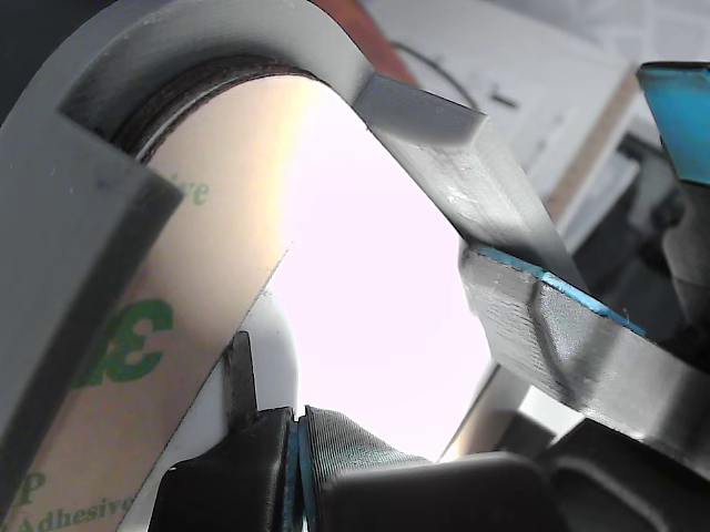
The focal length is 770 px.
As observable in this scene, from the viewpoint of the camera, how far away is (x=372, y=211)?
12.3cm

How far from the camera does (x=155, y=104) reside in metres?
0.085

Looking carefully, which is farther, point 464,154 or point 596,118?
point 596,118

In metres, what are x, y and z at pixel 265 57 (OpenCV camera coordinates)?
(-0.014, -0.030, 0.097)

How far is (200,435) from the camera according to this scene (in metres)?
0.113

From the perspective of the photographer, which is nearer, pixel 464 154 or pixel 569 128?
pixel 464 154

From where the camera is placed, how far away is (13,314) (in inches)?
2.69

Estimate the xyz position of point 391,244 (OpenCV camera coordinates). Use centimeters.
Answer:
(0.4, -0.7, 13.1)

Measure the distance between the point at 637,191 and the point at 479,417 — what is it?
1978mm

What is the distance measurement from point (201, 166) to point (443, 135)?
3.6 centimetres

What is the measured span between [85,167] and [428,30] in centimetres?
176.9

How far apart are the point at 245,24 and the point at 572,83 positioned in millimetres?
1802

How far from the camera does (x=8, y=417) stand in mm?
65

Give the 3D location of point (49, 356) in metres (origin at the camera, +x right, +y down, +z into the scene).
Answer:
(-0.030, 0.007, 0.066)

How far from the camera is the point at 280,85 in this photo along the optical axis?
0.093m

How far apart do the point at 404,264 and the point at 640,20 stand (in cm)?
211.5

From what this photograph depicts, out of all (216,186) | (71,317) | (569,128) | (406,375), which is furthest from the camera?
(569,128)

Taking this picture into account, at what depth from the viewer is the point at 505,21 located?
180.3 cm

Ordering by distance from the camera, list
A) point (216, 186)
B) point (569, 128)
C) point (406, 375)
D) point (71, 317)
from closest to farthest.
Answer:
1. point (71, 317)
2. point (216, 186)
3. point (406, 375)
4. point (569, 128)

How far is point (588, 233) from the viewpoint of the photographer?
2.006 metres

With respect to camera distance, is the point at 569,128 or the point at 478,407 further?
the point at 569,128

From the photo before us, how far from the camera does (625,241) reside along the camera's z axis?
2.012 metres
